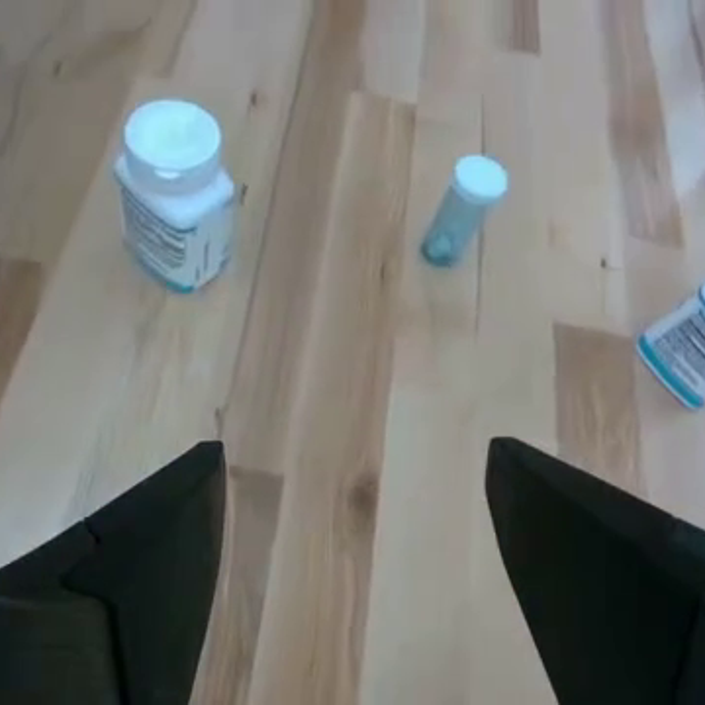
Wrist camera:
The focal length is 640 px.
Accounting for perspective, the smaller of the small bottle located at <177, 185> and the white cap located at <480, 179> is the white cap.
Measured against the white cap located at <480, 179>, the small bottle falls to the left in the image.
